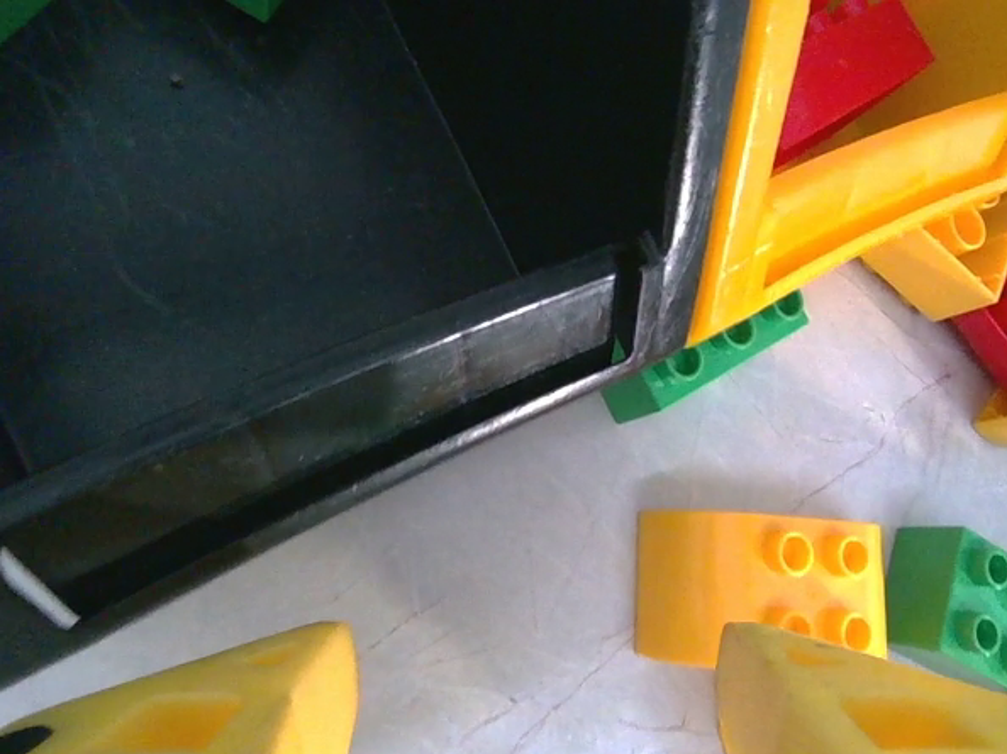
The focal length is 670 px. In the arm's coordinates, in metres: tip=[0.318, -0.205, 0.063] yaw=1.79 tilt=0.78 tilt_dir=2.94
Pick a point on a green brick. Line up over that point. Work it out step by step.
Green brick: at (646, 393)
Where the gripper would land: (455, 635)
Error right in the picture ~ 0.034 m
Error up in the picture ~ 0.048 m
Picture right, in the arm's axes = (cos(yaw), sin(yaw)) = (cos(1.79), sin(1.79)) = (-0.217, 0.976)
Picture up, in the arm's axes = (-sin(yaw), cos(yaw)) = (-0.976, -0.217)
Move = error right * picture right + error up * picture up = 0.034 * (-0.217, 0.976) + 0.048 * (-0.976, -0.217) = (-0.054, 0.023) m
Goal = tip + move = (0.318, -0.205) + (-0.054, 0.023) = (0.264, -0.182) m
Length of the move = sqrt((-0.054)**2 + 0.023**2) = 0.059 m
Lined up already (within 0.02 m)? 0.059 >= 0.02, so no
